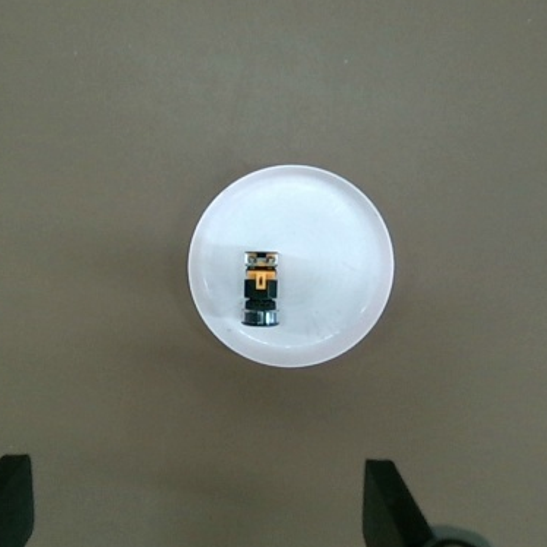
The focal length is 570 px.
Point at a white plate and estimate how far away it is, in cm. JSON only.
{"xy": [300, 212], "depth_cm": 51.8}
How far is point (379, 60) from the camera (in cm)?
49.7
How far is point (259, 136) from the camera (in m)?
0.512
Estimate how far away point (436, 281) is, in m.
0.527
